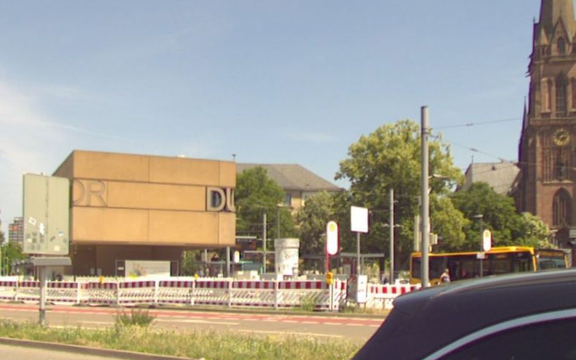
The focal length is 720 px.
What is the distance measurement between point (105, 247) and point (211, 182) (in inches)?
274

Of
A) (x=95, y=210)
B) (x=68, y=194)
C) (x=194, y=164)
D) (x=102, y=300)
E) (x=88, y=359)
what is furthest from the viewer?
(x=194, y=164)

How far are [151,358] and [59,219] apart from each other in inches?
232

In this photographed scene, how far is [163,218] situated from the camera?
39126mm

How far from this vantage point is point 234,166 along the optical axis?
4128cm

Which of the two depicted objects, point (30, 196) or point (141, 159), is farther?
point (141, 159)

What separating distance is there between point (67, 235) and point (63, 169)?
26514mm

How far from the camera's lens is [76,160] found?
37537mm

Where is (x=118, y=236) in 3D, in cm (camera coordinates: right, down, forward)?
(-925, 289, 3795)

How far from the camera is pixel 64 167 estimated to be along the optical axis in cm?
4046

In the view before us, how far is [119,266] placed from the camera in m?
41.3

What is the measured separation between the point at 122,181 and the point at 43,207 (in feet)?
78.4

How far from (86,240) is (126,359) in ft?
90.9

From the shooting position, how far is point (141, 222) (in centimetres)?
3856

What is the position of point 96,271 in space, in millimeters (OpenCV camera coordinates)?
(-11244, 5041, 40678)

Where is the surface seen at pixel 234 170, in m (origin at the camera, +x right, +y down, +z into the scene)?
(-3.33, -0.47, 41.23)

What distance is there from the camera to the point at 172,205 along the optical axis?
3945 centimetres

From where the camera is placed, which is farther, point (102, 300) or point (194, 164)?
point (194, 164)

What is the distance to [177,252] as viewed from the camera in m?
43.3

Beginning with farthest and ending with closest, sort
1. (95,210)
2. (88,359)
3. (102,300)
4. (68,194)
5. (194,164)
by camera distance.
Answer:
(194,164)
(95,210)
(102,300)
(68,194)
(88,359)

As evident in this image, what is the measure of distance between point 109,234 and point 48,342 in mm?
25997

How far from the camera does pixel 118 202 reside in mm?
38185
